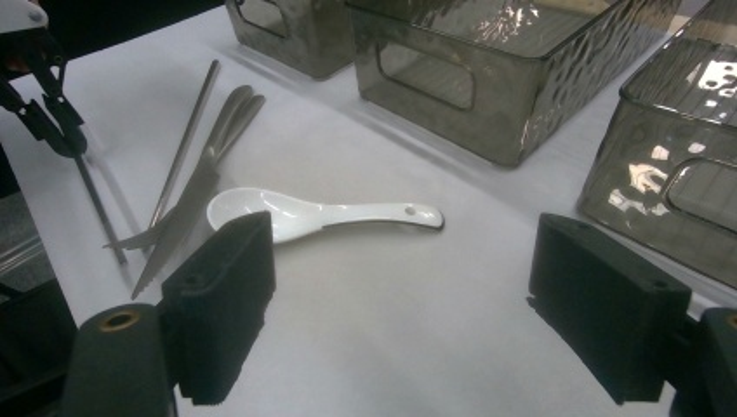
| Euclidean the white spoon near x=312, y=214–the spot at x=99, y=324 | 17.1 centimetres |
| nearer of the spot at x=685, y=115 and the white spoon near x=312, y=214 | the spot at x=685, y=115 |
| measured depth of the spot at x=179, y=30 | 46.0 centimetres |
| d_depth(the spot at x=296, y=350, the spot at x=671, y=362) | 11.7 centimetres |
| farther target (the spot at x=358, y=204, the spot at x=99, y=324) | the spot at x=358, y=204 |
